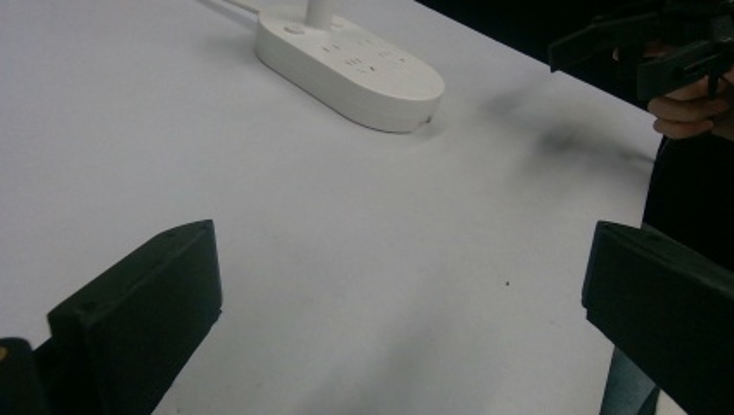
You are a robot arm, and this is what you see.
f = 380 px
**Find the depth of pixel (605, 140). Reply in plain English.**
The range from the camera to pixel (605, 140) is 38.7cm.

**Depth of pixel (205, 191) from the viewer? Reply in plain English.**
From the lens, pixel (205, 191) is about 20.3cm away.

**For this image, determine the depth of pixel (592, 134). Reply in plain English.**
Measured from the camera, pixel (592, 134) is 39.2cm away.

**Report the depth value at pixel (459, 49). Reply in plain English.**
The range from the camera to pixel (459, 49) is 47.6cm.

